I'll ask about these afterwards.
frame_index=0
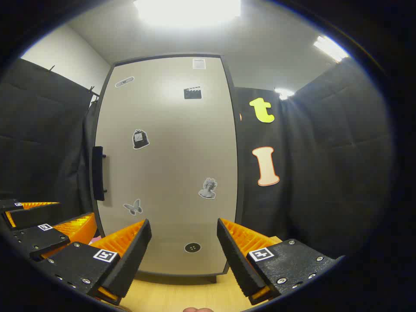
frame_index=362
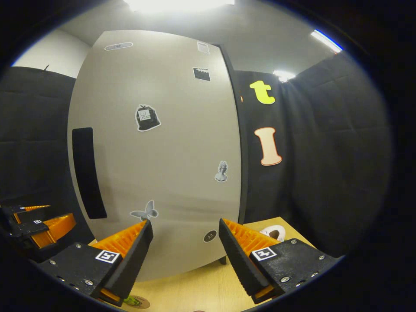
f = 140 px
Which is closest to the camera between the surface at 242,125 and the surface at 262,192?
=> the surface at 242,125
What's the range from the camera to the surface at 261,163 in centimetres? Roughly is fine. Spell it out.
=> ninety-two centimetres
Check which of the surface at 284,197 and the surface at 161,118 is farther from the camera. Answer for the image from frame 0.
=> the surface at 284,197
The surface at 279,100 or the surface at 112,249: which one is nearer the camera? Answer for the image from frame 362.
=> the surface at 112,249
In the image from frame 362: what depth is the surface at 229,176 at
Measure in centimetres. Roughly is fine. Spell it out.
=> thirty-one centimetres
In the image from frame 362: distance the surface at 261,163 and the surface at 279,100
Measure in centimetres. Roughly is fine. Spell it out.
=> sixty-six centimetres
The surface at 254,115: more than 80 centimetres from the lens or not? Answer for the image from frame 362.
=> yep
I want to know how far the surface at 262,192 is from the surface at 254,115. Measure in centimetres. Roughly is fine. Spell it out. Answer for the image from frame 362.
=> sixty-four centimetres
